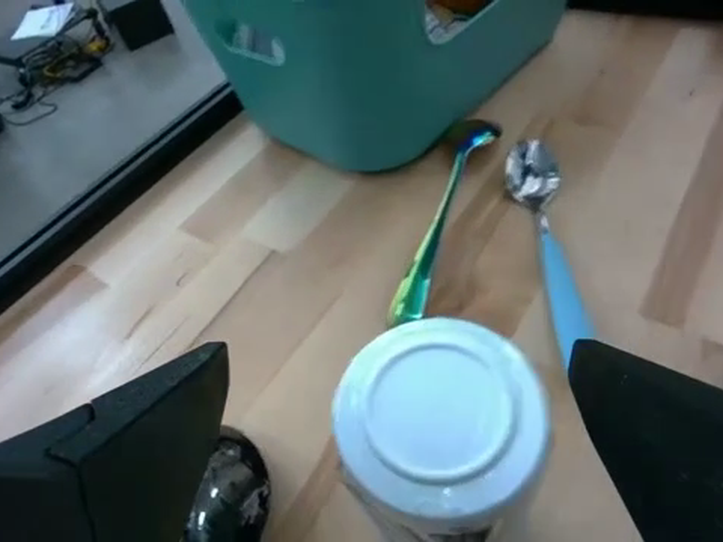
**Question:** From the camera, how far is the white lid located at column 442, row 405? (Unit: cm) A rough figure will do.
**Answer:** Around 10 centimeters.

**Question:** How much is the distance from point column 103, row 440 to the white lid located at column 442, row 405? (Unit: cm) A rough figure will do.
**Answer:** Roughly 6 centimeters.

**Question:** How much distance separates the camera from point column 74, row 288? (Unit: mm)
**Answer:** Roughly 298 millimeters.

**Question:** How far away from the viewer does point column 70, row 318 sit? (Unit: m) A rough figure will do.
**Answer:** Around 0.28 meters.

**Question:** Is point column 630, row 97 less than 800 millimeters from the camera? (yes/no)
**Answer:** Yes.

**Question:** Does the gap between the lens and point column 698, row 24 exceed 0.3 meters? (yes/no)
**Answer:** Yes.

